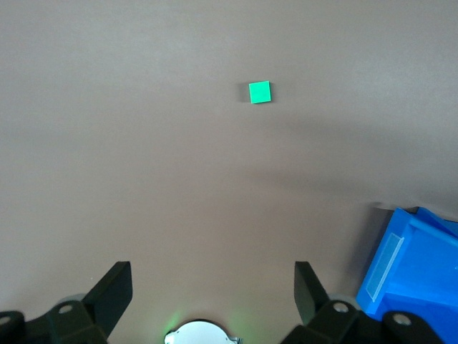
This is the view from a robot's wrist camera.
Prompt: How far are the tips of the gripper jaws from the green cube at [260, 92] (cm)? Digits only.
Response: 39.8

